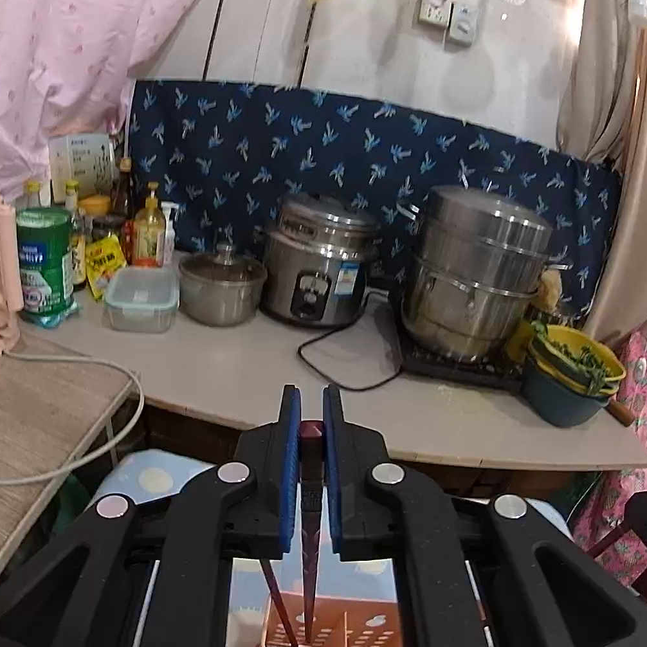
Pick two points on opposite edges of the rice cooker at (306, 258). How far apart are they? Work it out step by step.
True size ≈ 22.0 cm
Endpoints: (266, 250), (367, 271)
Size in the image = √((367 - 266)² + (271 - 250)²) = 103 px
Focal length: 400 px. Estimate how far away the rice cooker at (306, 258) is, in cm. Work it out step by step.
Distance from the camera = focal length · true size / size in the image = 400 · 22.0 / 103 = 85.4 cm
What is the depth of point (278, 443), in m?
0.091
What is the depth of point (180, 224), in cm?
110.6
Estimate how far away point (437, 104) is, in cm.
100.9
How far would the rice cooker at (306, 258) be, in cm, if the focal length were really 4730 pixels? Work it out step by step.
Distance from the camera = focal length · true size / size in the image = 4730 · 22.0 / 103 = 1010.3 cm
